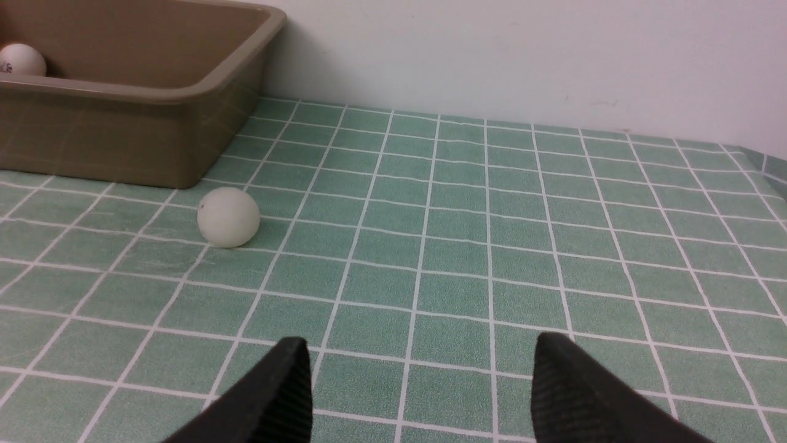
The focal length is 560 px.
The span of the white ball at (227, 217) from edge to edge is 1.5 inches.
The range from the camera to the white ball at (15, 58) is 20.5 inches.
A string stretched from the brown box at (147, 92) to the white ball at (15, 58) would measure 10.5 inches.
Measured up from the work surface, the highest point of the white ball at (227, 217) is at 1.4 inches.
